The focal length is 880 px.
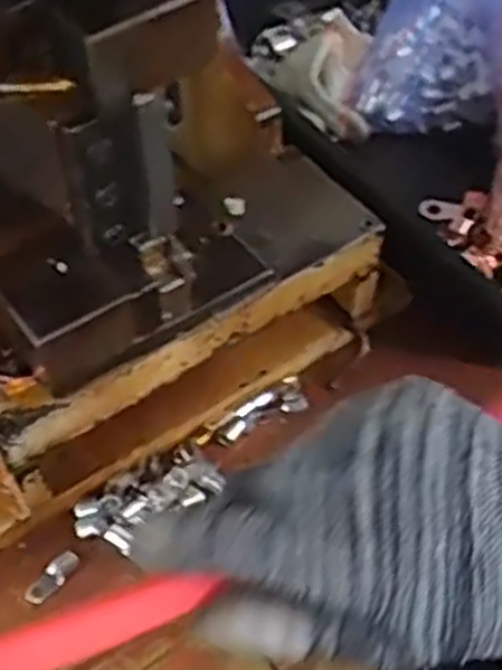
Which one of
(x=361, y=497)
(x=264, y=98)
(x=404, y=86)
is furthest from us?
(x=404, y=86)

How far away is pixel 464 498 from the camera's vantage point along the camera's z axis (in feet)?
0.79

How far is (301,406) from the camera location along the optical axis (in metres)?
0.52

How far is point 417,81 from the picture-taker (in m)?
0.68

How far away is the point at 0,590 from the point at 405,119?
441mm

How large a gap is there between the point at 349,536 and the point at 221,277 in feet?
0.83

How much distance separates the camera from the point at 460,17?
70.4 cm

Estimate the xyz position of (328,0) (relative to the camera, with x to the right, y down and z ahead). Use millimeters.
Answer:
(62, -264, 782)

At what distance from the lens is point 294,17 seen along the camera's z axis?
75.3cm

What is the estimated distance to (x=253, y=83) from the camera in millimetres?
546

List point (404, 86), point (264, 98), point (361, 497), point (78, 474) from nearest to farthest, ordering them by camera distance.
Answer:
1. point (361, 497)
2. point (78, 474)
3. point (264, 98)
4. point (404, 86)

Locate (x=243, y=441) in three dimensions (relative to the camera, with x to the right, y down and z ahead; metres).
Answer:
(-0.005, 0.063, 0.513)

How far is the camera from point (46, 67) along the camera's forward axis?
0.35 m

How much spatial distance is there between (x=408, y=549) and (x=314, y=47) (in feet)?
1.67

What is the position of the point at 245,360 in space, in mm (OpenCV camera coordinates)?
(-3, 17, 528)

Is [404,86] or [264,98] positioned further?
[404,86]

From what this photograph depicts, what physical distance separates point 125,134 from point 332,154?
24.4 centimetres

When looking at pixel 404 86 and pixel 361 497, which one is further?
pixel 404 86

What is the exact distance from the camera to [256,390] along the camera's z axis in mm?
533

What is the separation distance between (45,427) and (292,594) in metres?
0.22

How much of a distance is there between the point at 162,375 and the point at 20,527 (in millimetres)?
114

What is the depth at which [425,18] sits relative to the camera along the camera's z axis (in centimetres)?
70.2
